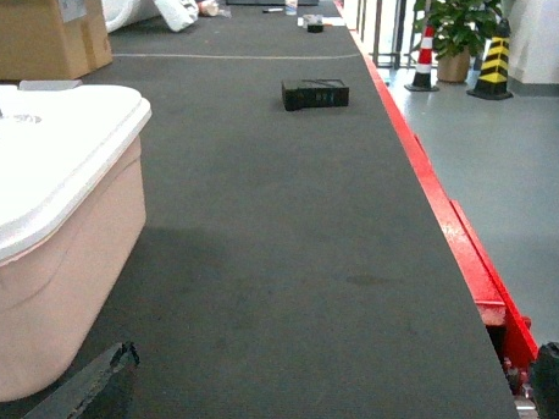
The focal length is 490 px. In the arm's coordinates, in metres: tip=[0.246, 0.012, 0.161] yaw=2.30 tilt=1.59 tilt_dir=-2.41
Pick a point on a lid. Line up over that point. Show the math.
Lid: at (5, 180)
Going straight down, the gripper lands: below the picture
Gap right in the picture ≈ -0.197 m
Gap up in the picture ≈ 0.222 m
Picture right, in the arm's axes = (cos(yaw), sin(yaw)) = (cos(2.30), sin(2.30)) = (-0.666, 0.746)
Picture up, in the arm's axes = (-sin(yaw), cos(yaw)) = (-0.746, -0.666)
Move = gap right · picture right + gap up · picture up = -0.197 · (-0.666, 0.746) + 0.222 · (-0.746, -0.666) = (-0.034, -0.295) m
Goal = tip + move = (0.246, 0.012) + (-0.034, -0.295) = (0.212, -0.283) m
Length of the move = √((-0.034)² + (-0.295)²) = 0.297 m
Lined up to begin with (within 0.02 m)? 0.297 ≥ 0.02, so no
